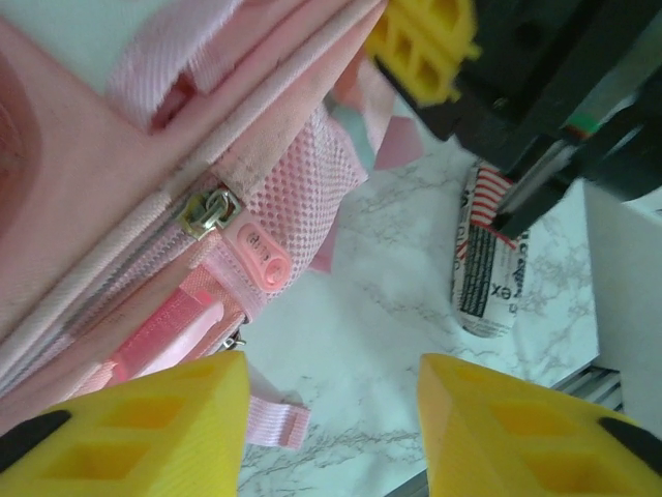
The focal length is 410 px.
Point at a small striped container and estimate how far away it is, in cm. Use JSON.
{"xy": [486, 270], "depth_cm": 32.6}
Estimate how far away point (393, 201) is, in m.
0.310
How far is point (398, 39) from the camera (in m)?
0.120
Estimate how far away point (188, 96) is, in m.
0.098
